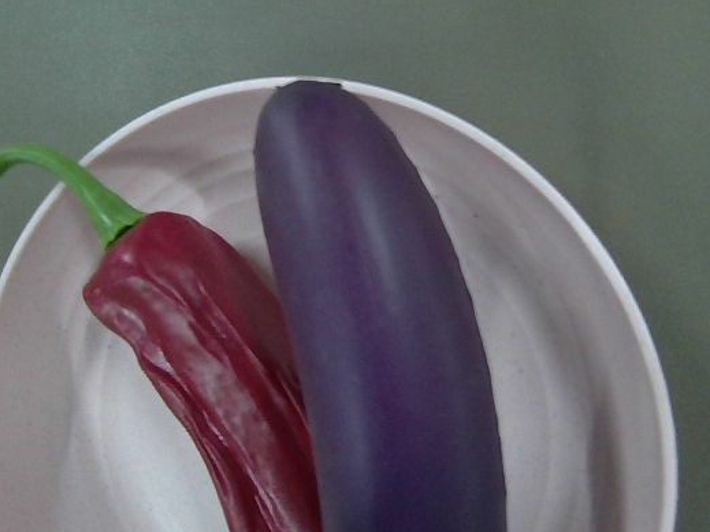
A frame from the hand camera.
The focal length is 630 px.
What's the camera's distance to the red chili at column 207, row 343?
16.2 centimetres
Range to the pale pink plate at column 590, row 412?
16.7 centimetres
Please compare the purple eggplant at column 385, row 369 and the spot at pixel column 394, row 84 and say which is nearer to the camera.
The purple eggplant at column 385, row 369
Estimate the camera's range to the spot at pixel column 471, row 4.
18.5 centimetres
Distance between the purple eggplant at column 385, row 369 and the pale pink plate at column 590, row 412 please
8.1 centimetres
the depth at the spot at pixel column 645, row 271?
17.3 centimetres
